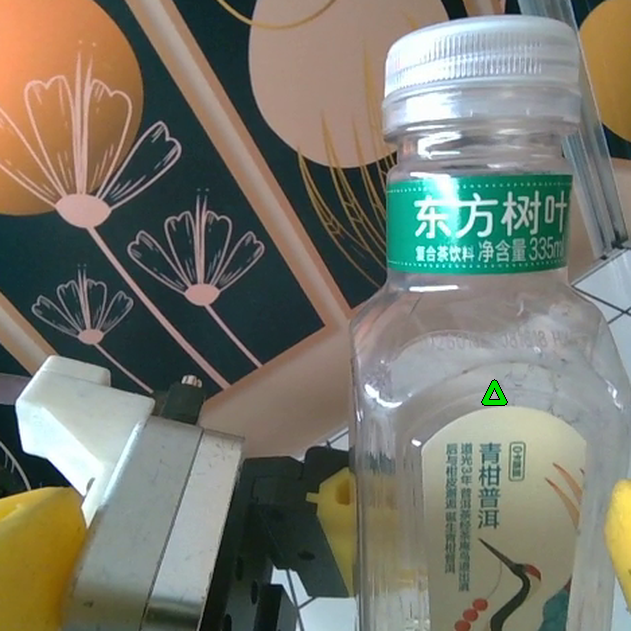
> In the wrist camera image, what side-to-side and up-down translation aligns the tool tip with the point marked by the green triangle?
Right by 0.029 metres, up by 0.014 metres.
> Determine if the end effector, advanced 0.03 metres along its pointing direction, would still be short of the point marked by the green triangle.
No.
